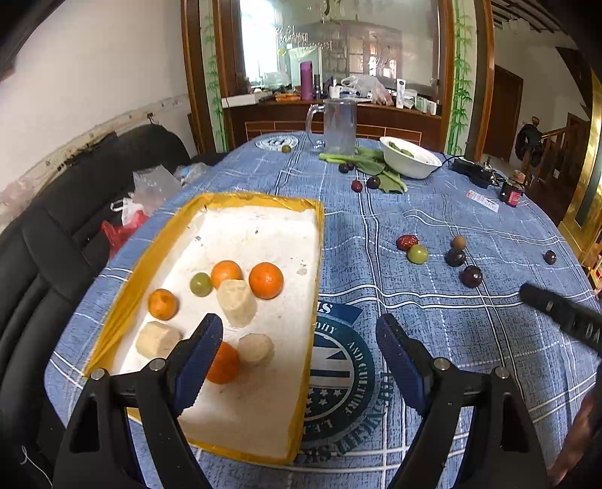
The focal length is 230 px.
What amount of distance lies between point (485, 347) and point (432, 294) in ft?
0.293

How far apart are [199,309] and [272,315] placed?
0.080 meters

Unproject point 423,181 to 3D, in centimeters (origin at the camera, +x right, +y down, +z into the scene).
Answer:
(27.0, -15.7, 43.6)

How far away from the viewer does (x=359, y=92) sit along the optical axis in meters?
0.987

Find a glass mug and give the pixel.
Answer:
[336, 126]

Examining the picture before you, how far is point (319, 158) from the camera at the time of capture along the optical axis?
1.729 ft

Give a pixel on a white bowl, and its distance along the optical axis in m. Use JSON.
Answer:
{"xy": [410, 161], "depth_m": 0.401}

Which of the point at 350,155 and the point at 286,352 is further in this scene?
the point at 350,155

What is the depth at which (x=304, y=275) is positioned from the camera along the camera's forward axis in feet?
0.841

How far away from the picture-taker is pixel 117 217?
73.9 centimetres

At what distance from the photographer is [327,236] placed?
0.308 metres

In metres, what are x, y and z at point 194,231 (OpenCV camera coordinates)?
(-0.152, -0.032, 0.309)

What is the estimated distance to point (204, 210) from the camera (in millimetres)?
326

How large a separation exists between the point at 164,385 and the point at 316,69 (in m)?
1.469

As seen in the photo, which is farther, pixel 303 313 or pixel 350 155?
pixel 350 155

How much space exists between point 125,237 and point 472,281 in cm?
83.9

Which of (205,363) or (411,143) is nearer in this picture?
(205,363)

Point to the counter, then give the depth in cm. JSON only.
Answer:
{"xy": [432, 210], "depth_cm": 33.6}

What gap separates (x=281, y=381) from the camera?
16.9 centimetres

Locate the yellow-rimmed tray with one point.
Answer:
(320,233)

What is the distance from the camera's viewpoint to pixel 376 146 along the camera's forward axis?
578mm
